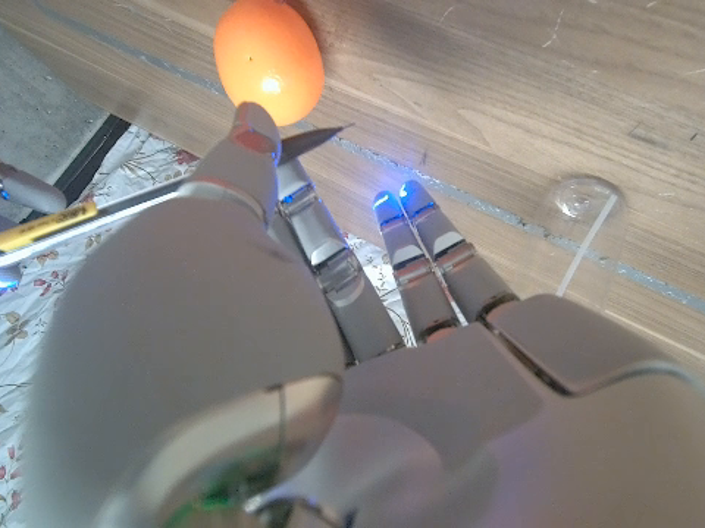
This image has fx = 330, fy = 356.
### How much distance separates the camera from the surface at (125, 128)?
Roughly 75.2 centimetres.

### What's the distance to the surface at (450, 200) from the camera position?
Roughly 34.8 centimetres.

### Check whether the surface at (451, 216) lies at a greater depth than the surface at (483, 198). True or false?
True.

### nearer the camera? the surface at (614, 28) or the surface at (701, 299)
The surface at (614, 28).

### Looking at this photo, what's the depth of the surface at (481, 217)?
Roughly 34.4 centimetres.

